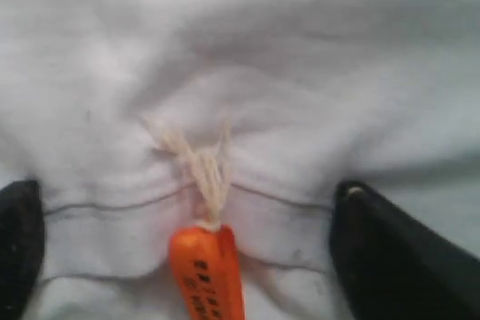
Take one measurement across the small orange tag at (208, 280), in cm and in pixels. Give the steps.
Physical size ~ 1.5 cm
Endpoints: (178, 285), (239, 277)
Apparent size = sqrt((239 - 178)**2 + (285 - 277)**2) = 62 px
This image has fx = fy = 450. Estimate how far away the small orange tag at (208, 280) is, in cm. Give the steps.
Distance from the camera = focal length * physical size / apparent size = 450 * 1.5 / 62 = 10.9 cm
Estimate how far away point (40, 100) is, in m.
0.113
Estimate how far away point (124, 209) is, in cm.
11.7
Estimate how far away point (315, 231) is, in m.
0.123
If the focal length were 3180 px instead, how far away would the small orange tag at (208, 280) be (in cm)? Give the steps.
Distance from the camera = focal length * physical size / apparent size = 3180 * 1.5 / 62 = 76.9 cm
